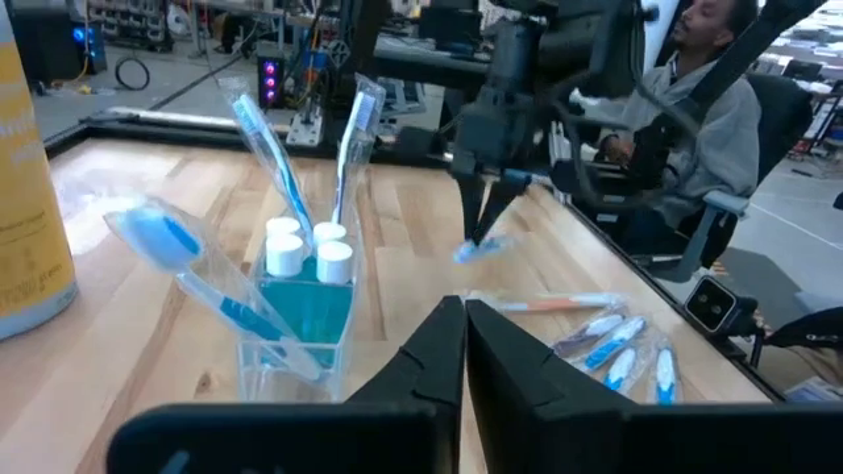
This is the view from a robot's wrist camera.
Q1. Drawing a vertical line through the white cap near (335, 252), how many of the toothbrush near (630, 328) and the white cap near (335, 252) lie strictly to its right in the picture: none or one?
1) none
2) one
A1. 2

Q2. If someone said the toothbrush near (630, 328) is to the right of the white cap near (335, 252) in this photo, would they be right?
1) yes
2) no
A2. 1

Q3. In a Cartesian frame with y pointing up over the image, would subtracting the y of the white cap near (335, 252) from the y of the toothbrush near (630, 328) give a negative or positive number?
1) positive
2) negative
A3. 2

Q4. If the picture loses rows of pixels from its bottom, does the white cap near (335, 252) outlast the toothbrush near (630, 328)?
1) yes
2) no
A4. 1

